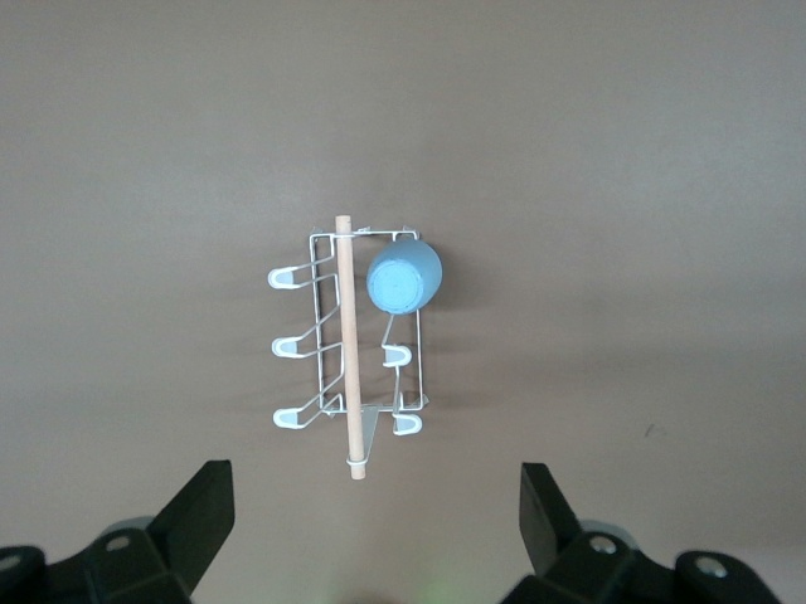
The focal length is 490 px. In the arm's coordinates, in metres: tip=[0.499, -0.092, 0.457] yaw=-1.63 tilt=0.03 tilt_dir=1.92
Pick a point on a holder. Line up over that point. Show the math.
Holder: at (351, 368)
Going straight down, the gripper lands at: (410, 319)
Offset right in the picture ≈ -0.050 m
Offset up in the picture ≈ -0.022 m
Picture right, in the arm's axes = (cos(yaw), sin(yaw)) = (cos(-1.63), sin(-1.63)) = (-0.059, -0.998)
Picture up, in the arm's axes = (-sin(yaw), cos(yaw)) = (0.998, -0.059)
Move = offset right × picture right + offset up × picture up = -0.050 × (-0.059, -0.998) + (-0.022) × (0.998, -0.059) = (-0.019, 0.051) m
New position = tip + move = (0.499, -0.092) + (-0.019, 0.051) = (0.480, -0.041) m
Length of the move = √((-0.019)² + 0.051²) = 0.054 m
Lined up before the move (within 0.02 m)? 0.054 ≥ 0.02, so no
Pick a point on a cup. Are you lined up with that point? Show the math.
Cup: at (403, 278)
Going straight down, the gripper lands at: (410, 319)
Offset right in the picture ≈ 0.000 m
Offset up in the picture ≈ 0.059 m
Picture right, in the arm's axes = (cos(yaw), sin(yaw)) = (cos(-1.63), sin(-1.63)) = (-0.059, -0.998)
Picture up, in the arm's axes = (-sin(yaw), cos(yaw)) = (0.998, -0.059)
Move = offset right × picture right + offset up × picture up = 0.000 × (-0.059, -0.998) + 0.059 × (0.998, -0.059) = (0.059, -0.003) m
New position = tip + move = (0.499, -0.092) + (0.059, -0.003) = (0.558, -0.095) m
Length of the move = √(0.059² + (-0.003)²) = 0.059 m
Lined up (within 0.02 m)? 0.059 ≥ 0.02, so no
